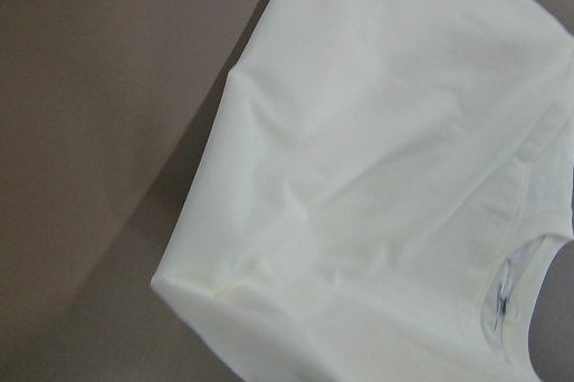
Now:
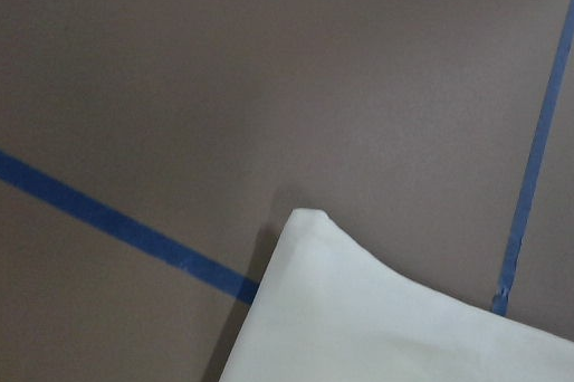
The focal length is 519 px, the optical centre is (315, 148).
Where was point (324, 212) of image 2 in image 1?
out of view
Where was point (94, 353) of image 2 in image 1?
out of view
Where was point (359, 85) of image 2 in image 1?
out of view
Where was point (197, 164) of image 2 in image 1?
out of view
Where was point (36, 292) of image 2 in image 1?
out of view
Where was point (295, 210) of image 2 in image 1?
out of view
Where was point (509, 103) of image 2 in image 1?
out of view
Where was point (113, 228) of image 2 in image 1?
out of view
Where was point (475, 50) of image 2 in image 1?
out of view
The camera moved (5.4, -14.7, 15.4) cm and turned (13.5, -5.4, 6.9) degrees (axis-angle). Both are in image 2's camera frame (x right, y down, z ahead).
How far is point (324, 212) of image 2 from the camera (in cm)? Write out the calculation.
Match in image 1: out of view, so can't triangulate
Depth ~ 26.3 cm
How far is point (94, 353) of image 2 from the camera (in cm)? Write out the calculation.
Match in image 1: out of view, so can't triangulate
Depth ~ 21.1 cm
